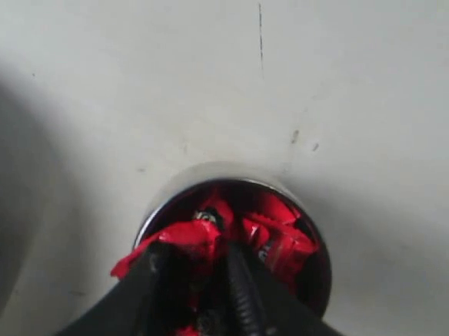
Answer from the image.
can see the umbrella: false
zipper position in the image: zipper not visible
red candy position in the image: x=191, y=234
